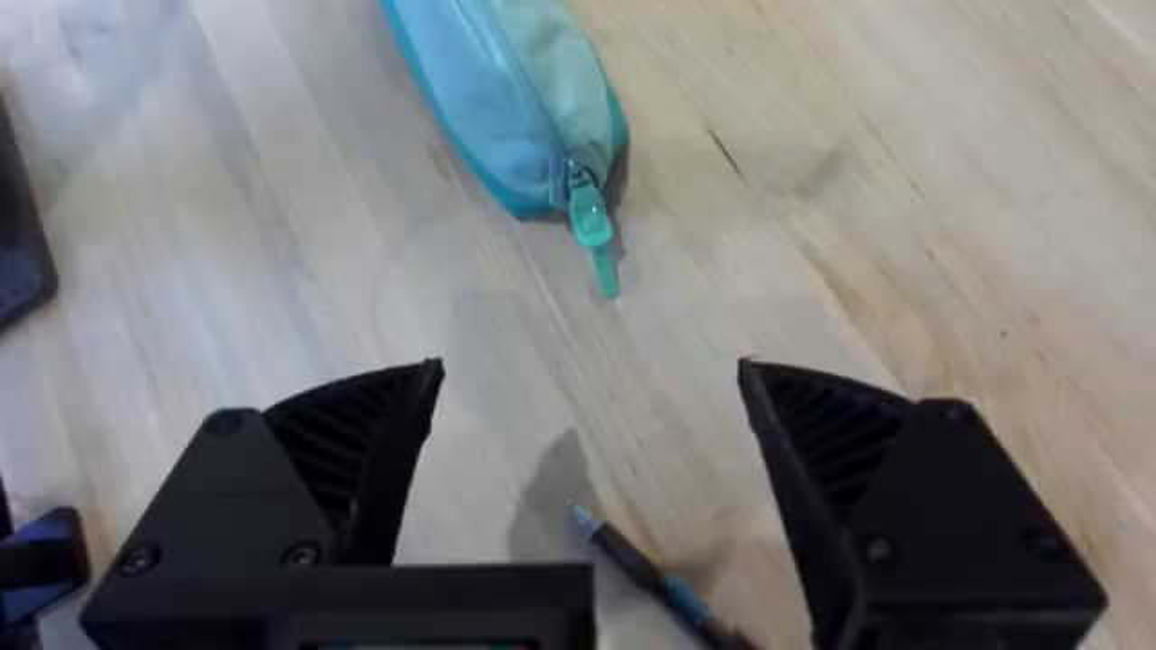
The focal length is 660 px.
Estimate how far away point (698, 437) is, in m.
0.313
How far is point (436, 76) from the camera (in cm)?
33.4
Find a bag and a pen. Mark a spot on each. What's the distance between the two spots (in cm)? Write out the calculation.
Bag: at (499, 53), depth ≈ 29.3 cm
Pen: at (672, 593), depth ≈ 29.0 cm
Difference in the image plane ≈ 25.0 cm
Depth difference = 29.3 - 29.0 = 0.3 cm
Distance = √(difference in the image plane² + depth difference²) = √(25.0² + 0.3²) = 25.0 cm
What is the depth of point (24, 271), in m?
0.407
